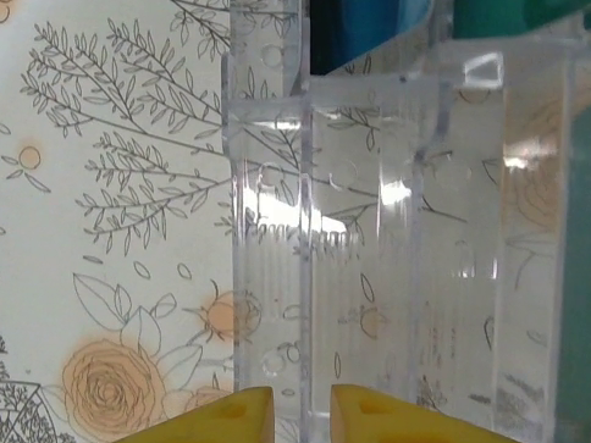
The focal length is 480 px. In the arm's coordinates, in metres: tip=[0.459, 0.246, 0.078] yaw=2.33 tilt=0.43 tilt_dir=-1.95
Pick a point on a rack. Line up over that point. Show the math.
Rack: pixel (391, 252)
Where the gripper would land: (335, 328)
Offset right in the image ≈ 0.018 m
Offset up in the image ≈ 0.025 m
Image right, in the arm's axes = (cos(yaw), sin(yaw)) = (cos(2.33), sin(2.33)) = (-0.688, 0.725)
Image up, in the arm's axes = (-sin(yaw), cos(yaw)) = (-0.725, -0.688)
Move = offset right × image right + offset up × image up = 0.018 × (-0.688, 0.725) + 0.025 × (-0.725, -0.688) = (-0.031, -0.004) m
Goal = tip + move = (0.459, 0.246) + (-0.031, -0.004) = (0.428, 0.242) m
Length of the move = √((-0.031)² + (-0.004)²) = 0.031 m
Lined up before the move (within 0.02 m)? 0.031 ≥ 0.02, so no
